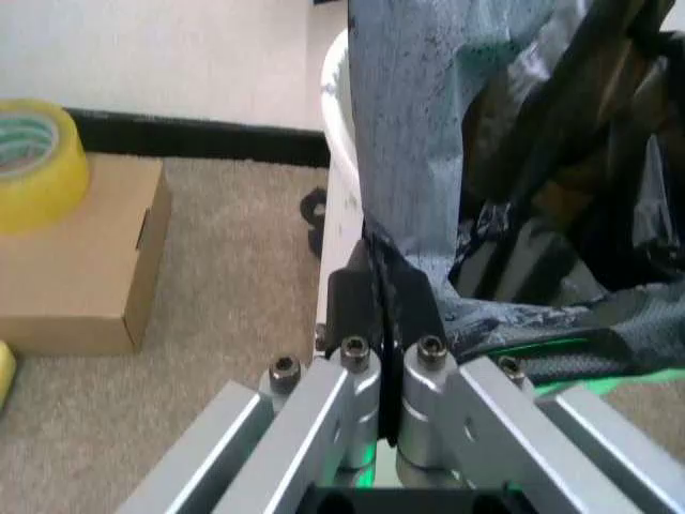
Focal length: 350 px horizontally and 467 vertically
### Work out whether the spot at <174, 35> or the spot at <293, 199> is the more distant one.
the spot at <293, 199>

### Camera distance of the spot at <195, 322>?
approximately 41.3 cm

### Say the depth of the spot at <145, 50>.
approximately 44.0 cm

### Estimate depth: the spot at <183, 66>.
approximately 45.6 cm

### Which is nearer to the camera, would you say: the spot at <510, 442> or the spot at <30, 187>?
the spot at <510, 442>

